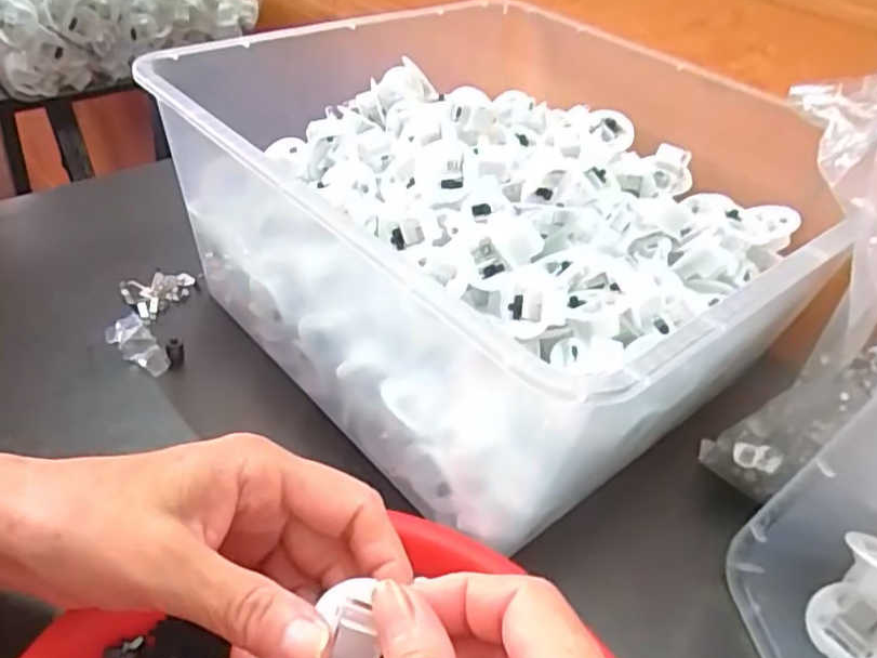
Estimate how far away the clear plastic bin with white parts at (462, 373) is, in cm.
41.0
